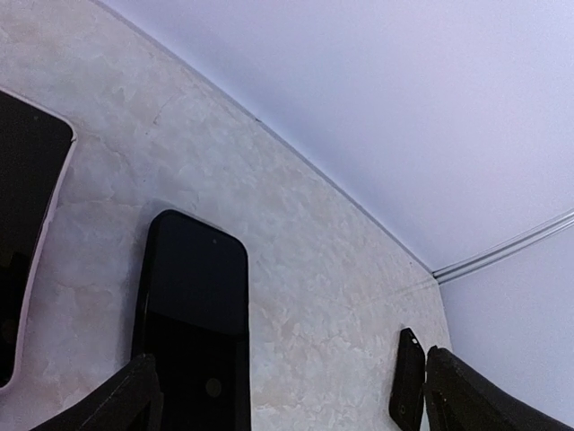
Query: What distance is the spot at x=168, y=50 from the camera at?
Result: 28.6cm
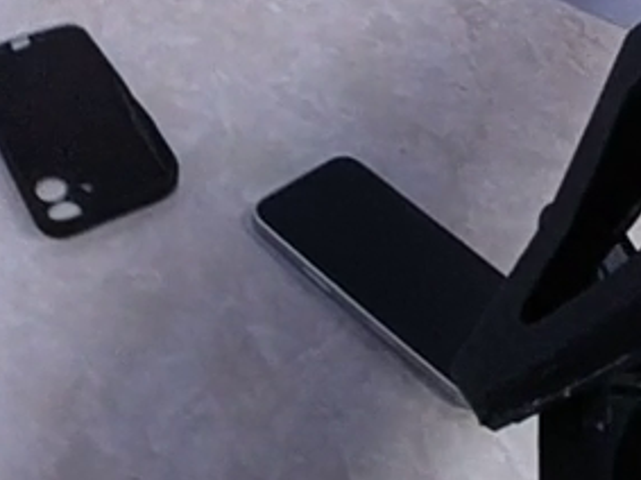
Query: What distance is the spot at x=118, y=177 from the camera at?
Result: 38.9cm
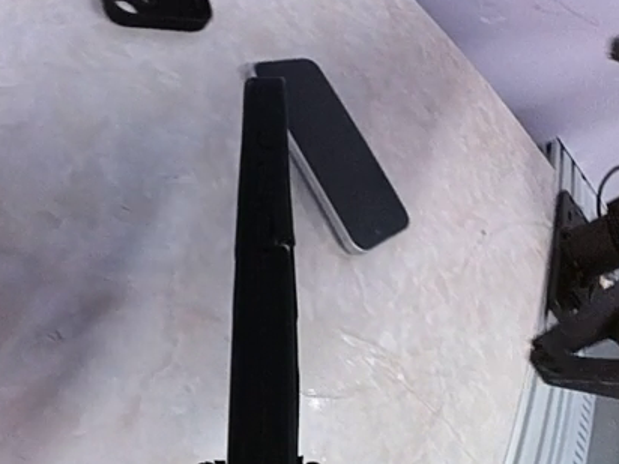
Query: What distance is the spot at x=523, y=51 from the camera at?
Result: 64.7cm
